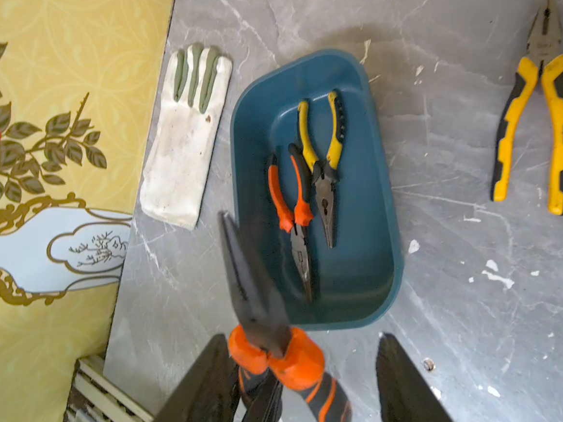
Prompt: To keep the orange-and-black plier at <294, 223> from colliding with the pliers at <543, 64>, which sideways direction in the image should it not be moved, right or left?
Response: Right.

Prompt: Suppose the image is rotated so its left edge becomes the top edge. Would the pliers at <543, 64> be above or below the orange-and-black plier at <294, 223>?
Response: Below.

